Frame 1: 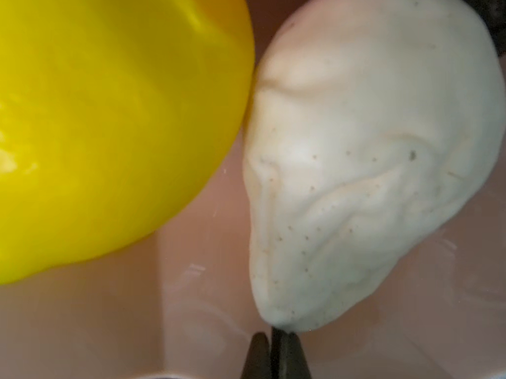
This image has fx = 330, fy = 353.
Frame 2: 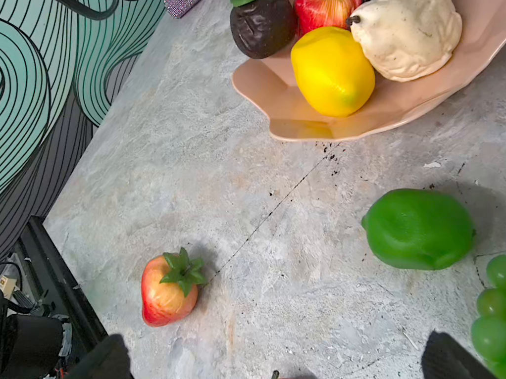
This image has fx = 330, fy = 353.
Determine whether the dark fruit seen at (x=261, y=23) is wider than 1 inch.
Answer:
Yes.
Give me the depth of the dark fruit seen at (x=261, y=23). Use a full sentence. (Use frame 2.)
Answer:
Judging by eye, the dark fruit seen at (x=261, y=23) is 11.6 inches from the camera.
